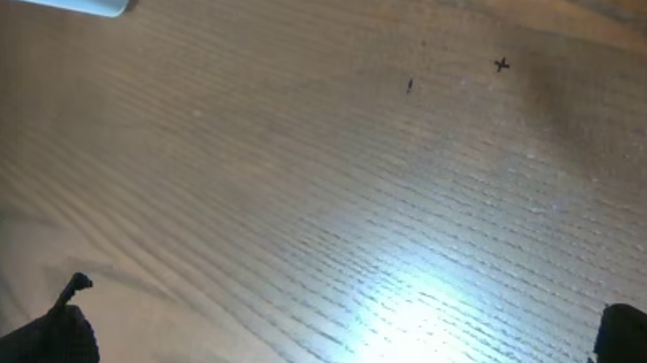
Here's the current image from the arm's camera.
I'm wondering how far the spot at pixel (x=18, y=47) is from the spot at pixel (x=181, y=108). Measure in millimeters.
148 mm.

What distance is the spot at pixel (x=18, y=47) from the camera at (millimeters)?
342 mm.

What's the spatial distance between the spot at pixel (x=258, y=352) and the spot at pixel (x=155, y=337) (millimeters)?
68 mm.

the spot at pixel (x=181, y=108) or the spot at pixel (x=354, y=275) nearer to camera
The spot at pixel (x=354, y=275).

